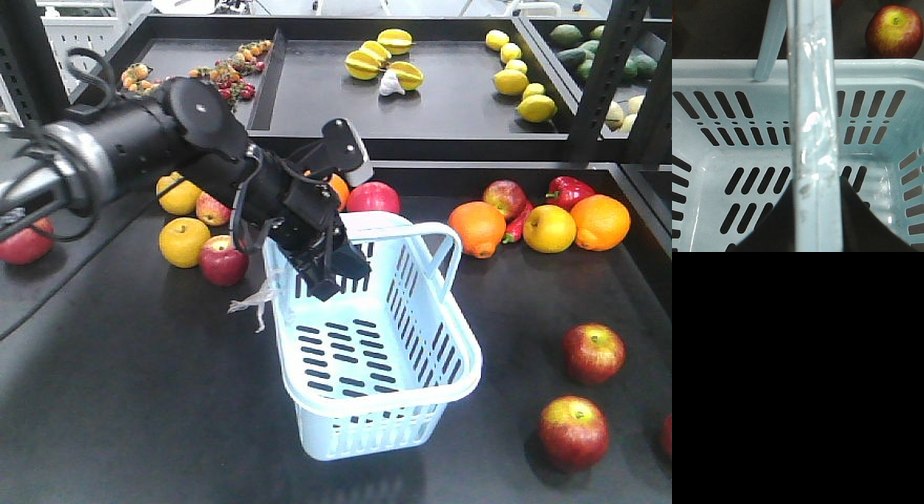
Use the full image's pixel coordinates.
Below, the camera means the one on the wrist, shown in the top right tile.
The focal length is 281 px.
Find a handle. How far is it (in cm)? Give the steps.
Position in the image: (814, 115)
Endpoints: (790, 138), (836, 136)
Span in pixels = sqrt((836 - 790)**2 + (138 - 136)**2) = 46 px
Real span ~ 1.4 cm
Depth = focal length * real span / span in pixels = 281 * 1.4 / 46 = 8.6 cm
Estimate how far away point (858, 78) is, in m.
0.225
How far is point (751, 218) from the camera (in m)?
0.315
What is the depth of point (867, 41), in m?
0.374
